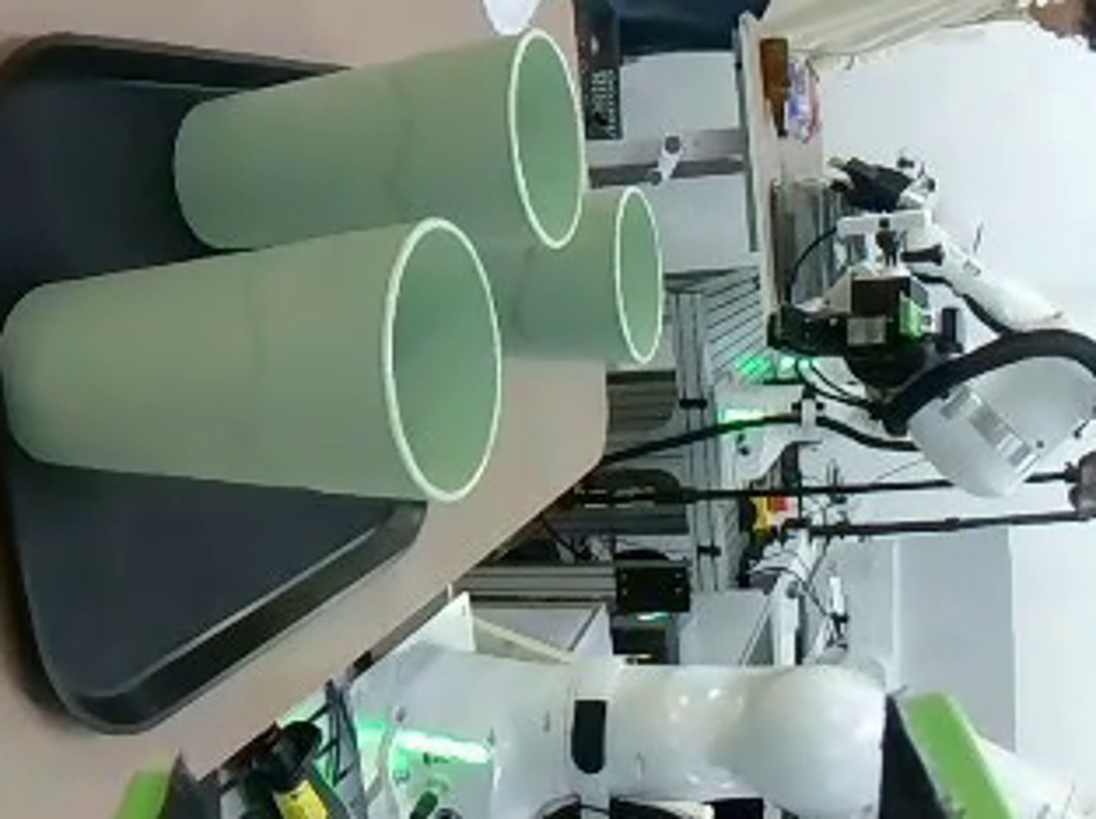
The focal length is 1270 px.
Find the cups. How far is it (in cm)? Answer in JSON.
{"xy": [327, 358], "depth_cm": 35.3}
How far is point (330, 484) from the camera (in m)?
0.378
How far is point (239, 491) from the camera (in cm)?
57.7
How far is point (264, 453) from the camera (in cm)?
37.2
